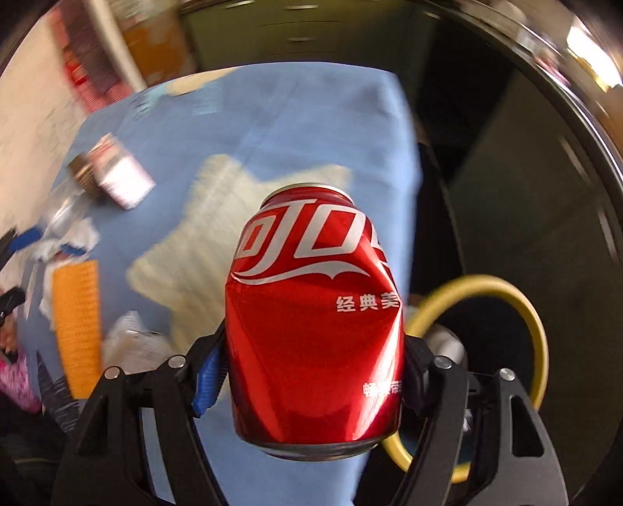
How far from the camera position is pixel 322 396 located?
0.209 feet

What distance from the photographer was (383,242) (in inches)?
6.89

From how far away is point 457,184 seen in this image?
81.2 cm

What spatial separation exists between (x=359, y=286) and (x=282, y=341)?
3.1 cm

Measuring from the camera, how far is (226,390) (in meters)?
0.14

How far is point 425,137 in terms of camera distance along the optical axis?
1046 millimetres

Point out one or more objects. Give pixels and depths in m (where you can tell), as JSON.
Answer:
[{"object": "dented red cola can", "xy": [315, 323], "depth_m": 0.075}, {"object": "yellow-rimmed bin", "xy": [534, 327]}]

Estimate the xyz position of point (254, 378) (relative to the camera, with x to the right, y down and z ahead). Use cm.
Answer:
(-1.8, 4.0, 6.9)

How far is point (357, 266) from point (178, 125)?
296mm

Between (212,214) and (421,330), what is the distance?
0.694 ft

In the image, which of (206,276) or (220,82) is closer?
(206,276)

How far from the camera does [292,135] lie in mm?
216

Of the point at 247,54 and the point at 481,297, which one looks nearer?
the point at 481,297

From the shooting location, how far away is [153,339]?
14.5 centimetres

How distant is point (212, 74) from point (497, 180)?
2.591ft

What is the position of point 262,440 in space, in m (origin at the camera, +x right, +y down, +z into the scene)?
(-0.015, 0.061, 0.060)

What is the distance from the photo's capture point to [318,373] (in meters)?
0.07

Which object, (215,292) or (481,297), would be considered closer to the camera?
(215,292)
